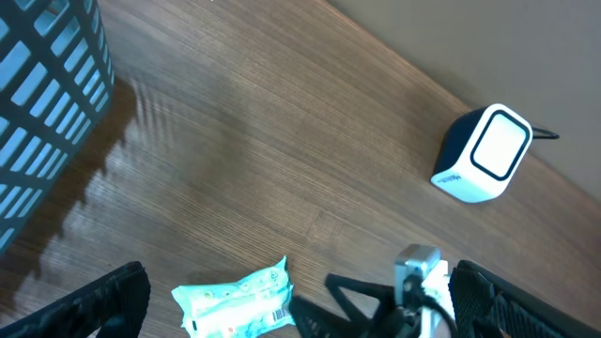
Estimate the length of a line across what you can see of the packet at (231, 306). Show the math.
True size ≈ 12.1 cm
Edges: (182, 321), (292, 290)
Size in pixels = √((292 - 182)² + (321 - 290)²) = 114 px
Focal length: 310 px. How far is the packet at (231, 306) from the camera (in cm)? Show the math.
Distance = focal length × true size / size in pixels = 310 × 12.1 / 114 = 32.9 cm
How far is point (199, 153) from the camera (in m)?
0.358
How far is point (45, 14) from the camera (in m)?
0.171
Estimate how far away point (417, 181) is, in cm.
44.9
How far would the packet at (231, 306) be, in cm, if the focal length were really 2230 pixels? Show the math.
Distance = focal length × true size / size in pixels = 2230 × 12.1 / 114 = 236.7 cm
